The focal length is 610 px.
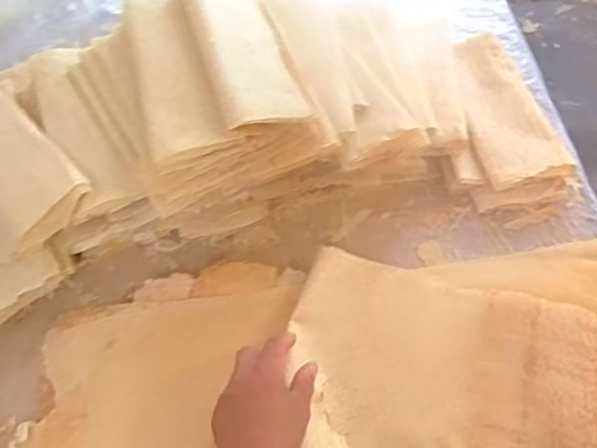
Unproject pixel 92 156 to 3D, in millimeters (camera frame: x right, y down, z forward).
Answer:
(-235, -78, 712)

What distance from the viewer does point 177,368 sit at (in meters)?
0.638

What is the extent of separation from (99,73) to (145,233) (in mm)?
205

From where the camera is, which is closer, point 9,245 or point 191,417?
point 191,417

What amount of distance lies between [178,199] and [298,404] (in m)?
0.261

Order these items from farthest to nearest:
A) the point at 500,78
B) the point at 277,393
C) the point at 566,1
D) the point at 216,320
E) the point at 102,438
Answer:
the point at 566,1, the point at 500,78, the point at 216,320, the point at 102,438, the point at 277,393

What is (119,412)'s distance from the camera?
617 mm

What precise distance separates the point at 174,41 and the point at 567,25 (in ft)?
4.779

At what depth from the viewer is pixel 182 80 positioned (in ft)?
2.281

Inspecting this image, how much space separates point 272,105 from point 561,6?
1.535 meters

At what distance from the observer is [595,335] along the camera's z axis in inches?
24.77

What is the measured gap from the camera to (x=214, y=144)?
0.651m

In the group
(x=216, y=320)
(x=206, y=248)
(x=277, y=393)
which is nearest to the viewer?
(x=277, y=393)

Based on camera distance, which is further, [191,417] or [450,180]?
[450,180]

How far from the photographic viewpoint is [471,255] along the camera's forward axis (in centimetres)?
71.5

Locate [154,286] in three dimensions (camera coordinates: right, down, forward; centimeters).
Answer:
(-15.8, 6.8, 69.1)

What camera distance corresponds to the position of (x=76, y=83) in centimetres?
76.6

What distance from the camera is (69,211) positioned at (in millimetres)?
673

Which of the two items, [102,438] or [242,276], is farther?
[242,276]

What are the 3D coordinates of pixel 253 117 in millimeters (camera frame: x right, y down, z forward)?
(-48, -115, 653)

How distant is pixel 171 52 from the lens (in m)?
0.722

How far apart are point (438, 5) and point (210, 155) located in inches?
22.56

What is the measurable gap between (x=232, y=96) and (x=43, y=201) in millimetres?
237
